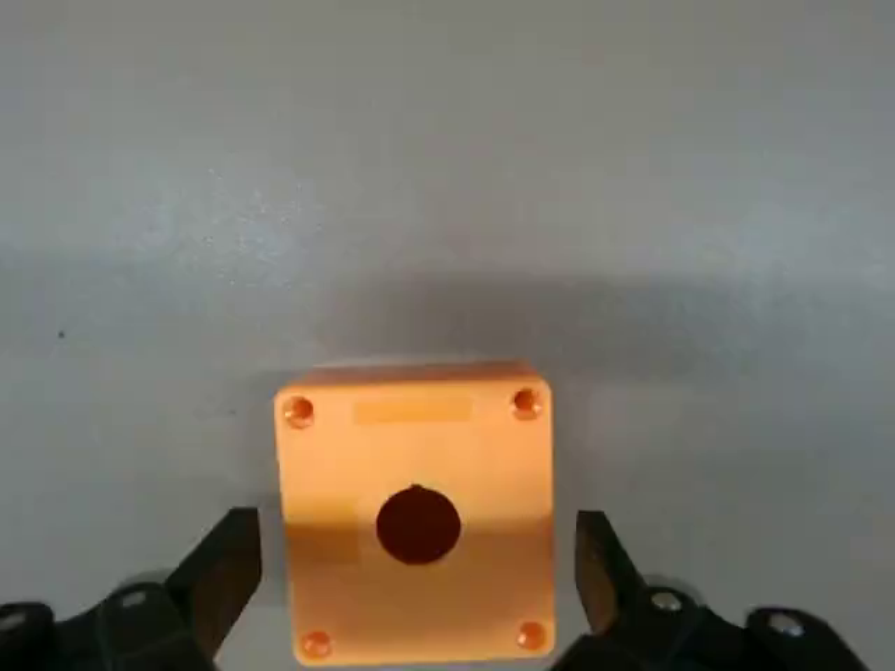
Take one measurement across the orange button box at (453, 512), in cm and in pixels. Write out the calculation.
Physical size ~ 7.1 cm
Edge pixels: (283, 519), (553, 509)
Size in the image = sqrt((553 - 283)**2 + (519 - 509)**2) = 270 px
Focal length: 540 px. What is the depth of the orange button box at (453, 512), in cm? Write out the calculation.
Distance from the camera = focal length * physical size / size in the image = 540 * 7.1 / 270 = 14.2 cm
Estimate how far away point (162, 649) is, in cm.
7.7
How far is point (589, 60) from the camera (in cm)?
15.9
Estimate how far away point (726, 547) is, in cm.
17.6
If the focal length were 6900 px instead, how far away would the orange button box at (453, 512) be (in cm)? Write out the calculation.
Distance from the camera = focal length * physical size / size in the image = 6900 * 7.1 / 270 = 181.4 cm
